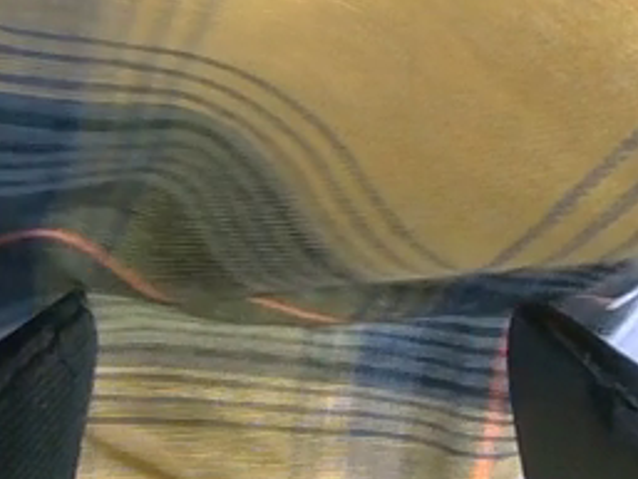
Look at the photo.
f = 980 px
how much farther the surface at (182, 425) is than the surface at (549, 48)	6.9 centimetres
the surface at (395, 408) camera depth	16.3 centimetres
measured depth of the surface at (544, 6)	9.4 centimetres
